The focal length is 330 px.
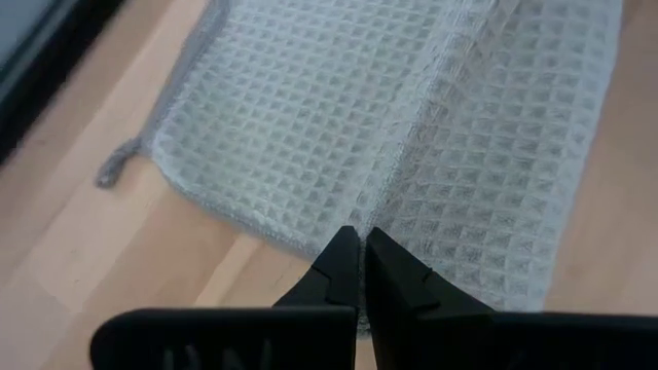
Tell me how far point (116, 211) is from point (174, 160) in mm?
44

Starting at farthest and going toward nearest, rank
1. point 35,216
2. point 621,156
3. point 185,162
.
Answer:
point 35,216, point 185,162, point 621,156

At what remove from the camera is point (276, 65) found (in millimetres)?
162

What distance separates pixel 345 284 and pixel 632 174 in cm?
13.0

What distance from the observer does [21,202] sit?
7.22 inches

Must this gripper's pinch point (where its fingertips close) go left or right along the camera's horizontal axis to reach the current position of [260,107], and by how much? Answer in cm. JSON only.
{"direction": "left", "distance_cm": 4.4}

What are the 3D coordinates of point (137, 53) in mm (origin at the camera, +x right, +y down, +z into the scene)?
(-109, -75, 184)

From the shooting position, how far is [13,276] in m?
0.176

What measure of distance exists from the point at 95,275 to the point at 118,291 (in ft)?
0.054

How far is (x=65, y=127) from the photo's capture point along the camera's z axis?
186mm

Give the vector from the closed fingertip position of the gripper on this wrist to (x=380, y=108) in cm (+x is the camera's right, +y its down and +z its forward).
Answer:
(1.1, -5.4, 3.6)

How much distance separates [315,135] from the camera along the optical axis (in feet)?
0.492

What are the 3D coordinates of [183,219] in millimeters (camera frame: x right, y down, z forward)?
(-72, 15, 162)

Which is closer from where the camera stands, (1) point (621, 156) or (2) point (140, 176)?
(1) point (621, 156)

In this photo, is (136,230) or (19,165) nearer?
(136,230)

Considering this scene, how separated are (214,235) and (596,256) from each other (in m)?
0.159

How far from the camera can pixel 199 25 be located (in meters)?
0.171

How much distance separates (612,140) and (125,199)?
8.74 inches

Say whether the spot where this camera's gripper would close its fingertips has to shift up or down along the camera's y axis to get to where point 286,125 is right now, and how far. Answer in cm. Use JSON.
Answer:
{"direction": "up", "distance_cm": 4.8}

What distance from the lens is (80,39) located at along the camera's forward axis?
0.623 ft

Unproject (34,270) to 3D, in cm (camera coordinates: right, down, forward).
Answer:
(-15.7, 4.4, 17.4)

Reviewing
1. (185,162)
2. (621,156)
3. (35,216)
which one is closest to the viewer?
(621,156)

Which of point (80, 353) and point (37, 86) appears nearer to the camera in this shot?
point (80, 353)

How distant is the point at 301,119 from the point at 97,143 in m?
0.117

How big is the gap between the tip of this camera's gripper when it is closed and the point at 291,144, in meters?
0.064

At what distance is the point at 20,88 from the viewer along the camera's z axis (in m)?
0.183

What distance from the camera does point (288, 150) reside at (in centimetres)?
15.1
